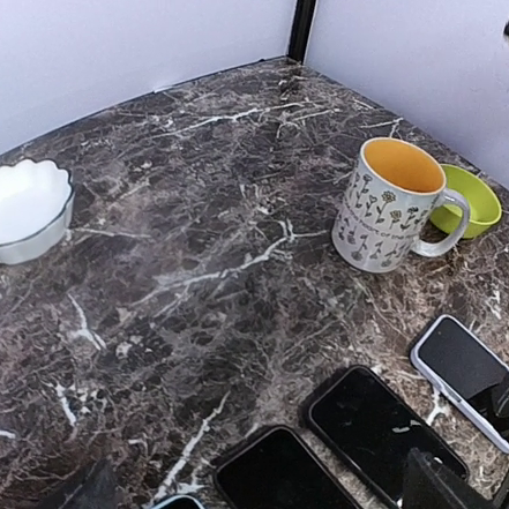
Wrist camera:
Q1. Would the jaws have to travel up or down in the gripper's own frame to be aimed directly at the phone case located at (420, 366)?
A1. down

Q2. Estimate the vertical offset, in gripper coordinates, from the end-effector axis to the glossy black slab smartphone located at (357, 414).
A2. down 142 millimetres

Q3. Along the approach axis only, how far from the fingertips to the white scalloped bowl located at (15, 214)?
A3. 322 millimetres

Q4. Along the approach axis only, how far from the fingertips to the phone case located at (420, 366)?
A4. 213 millimetres

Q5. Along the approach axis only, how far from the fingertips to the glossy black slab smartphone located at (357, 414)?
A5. 167 millimetres

